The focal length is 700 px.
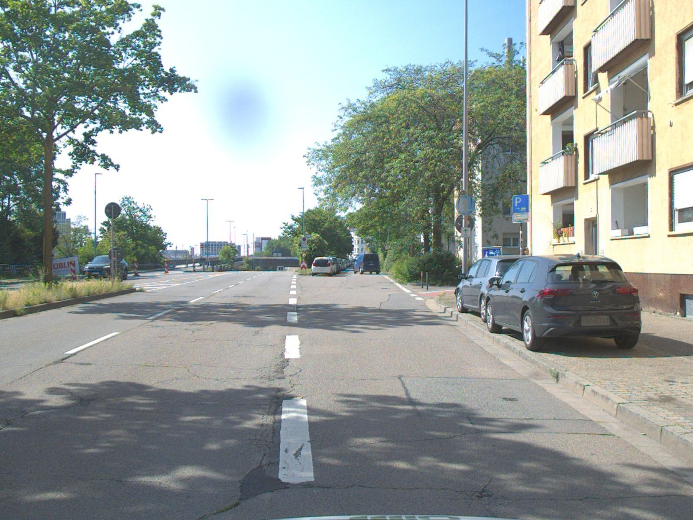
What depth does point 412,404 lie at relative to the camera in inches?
290

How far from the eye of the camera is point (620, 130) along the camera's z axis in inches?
692

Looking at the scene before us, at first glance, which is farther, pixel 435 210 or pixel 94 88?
pixel 435 210

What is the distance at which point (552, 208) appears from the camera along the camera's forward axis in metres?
25.1

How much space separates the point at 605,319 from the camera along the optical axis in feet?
34.3

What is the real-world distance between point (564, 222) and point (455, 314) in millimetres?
8519

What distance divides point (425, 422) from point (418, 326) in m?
9.16

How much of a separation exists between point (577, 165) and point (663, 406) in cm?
1661

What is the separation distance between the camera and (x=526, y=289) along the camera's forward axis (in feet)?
37.3

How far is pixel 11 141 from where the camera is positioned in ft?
72.1

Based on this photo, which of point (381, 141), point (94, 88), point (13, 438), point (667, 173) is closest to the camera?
point (13, 438)

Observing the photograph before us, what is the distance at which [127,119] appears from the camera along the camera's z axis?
19.9 meters

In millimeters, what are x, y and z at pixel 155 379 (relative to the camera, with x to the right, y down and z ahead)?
(-2382, 1419, 8827)

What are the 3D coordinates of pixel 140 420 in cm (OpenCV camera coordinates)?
(-194, 144, 663)

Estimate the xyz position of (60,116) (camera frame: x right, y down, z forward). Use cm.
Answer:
(-863, -412, 2137)

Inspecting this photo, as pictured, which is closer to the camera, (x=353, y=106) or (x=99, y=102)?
(x=99, y=102)

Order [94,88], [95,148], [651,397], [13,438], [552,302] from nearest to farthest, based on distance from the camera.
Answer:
1. [13,438]
2. [651,397]
3. [552,302]
4. [94,88]
5. [95,148]

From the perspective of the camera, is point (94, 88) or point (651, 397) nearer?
point (651, 397)

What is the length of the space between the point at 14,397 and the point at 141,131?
15.6 meters

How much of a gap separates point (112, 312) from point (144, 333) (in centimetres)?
529

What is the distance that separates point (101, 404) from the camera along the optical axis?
289 inches

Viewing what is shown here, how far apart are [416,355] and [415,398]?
10.8 ft

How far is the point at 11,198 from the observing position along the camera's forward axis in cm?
5298
